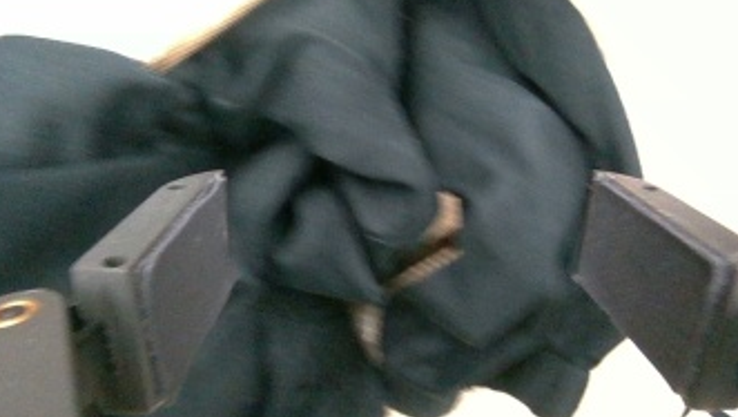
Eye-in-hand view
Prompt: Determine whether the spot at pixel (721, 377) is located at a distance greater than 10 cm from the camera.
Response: No.

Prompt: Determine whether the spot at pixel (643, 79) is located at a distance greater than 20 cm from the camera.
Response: Yes.

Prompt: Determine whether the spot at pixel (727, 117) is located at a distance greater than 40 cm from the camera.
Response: No.

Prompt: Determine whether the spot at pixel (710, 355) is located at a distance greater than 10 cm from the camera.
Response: No.

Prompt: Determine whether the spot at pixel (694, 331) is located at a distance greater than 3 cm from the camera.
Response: Yes.

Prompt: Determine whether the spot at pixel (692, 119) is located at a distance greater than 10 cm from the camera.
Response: Yes.

